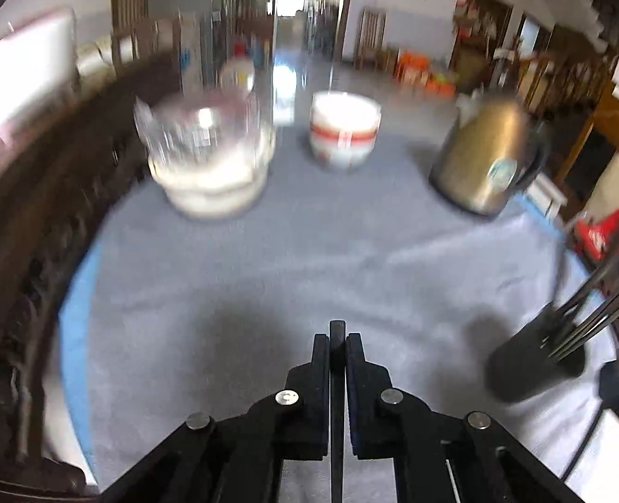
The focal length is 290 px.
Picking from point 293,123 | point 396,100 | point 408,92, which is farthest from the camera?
point 408,92

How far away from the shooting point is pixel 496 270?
1.180 feet

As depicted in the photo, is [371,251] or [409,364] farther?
[371,251]

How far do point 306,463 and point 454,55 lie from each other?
17.658 ft

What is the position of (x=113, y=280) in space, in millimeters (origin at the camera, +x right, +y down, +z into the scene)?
(-260, 33, 309)

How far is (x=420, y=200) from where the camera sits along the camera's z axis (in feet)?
1.483

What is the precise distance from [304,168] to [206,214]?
0.657 ft

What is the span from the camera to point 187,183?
318 millimetres

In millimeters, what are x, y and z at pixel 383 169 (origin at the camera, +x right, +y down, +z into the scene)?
(138, -157, 509)

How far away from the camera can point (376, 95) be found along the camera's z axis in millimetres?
2763

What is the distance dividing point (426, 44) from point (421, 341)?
4.935 meters

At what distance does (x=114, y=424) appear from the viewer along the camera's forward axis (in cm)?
19.6

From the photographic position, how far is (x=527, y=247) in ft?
1.312

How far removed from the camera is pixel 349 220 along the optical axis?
0.404 metres

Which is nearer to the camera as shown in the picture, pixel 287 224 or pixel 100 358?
pixel 100 358

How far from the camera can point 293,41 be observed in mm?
3635

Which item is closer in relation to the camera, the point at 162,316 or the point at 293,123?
the point at 162,316

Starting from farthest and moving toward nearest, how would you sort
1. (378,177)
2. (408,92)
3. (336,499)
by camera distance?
(408,92)
(378,177)
(336,499)

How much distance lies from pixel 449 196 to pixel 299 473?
17.81 inches

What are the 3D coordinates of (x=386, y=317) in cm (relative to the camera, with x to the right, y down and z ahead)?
(8.5, 7.4, 30.3)

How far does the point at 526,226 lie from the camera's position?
435mm

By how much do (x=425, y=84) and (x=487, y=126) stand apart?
13.058ft

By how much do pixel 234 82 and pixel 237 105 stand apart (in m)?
2.183
